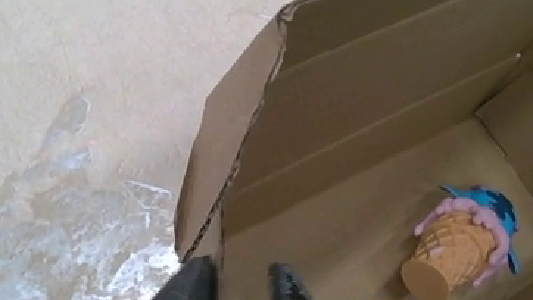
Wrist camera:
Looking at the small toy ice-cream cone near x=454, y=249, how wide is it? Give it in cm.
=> About 3 centimeters.
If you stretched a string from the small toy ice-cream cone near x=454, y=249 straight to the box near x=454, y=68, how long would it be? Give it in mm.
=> About 74 millimeters.
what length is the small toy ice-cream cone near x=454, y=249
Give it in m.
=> About 0.04 meters.
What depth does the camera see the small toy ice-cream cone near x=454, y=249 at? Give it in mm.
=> About 237 millimeters.
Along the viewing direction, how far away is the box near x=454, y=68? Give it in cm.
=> About 22 centimeters.
